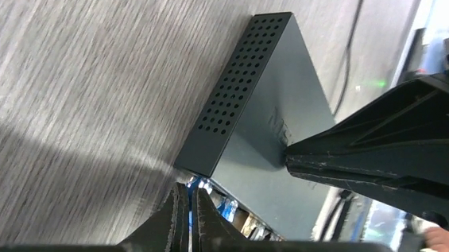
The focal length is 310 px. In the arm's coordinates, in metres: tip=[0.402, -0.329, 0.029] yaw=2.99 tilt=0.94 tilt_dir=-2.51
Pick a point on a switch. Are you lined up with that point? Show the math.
Switch: pixel (258, 137)
Where the gripper would land if it went straight down: (168, 183)
Gap right in the picture ~ 0.042 m
Gap up in the picture ~ 0.022 m
Picture right, in the arm's axes = (cos(yaw), sin(yaw)) = (cos(2.99), sin(2.99)) = (-0.989, 0.151)
Picture up, in the arm's axes = (-sin(yaw), cos(yaw)) = (-0.151, -0.989)
Move = gap right * picture right + gap up * picture up = 0.042 * (-0.989, 0.151) + 0.022 * (-0.151, -0.989) = (-0.045, -0.015) m
Goal = tip + move = (0.402, -0.329) + (-0.045, -0.015) = (0.357, -0.344) m
Length of the move = sqrt((-0.045)**2 + (-0.015)**2) = 0.047 m
Lined up (within 0.02 m)? 0.047 >= 0.02, so no
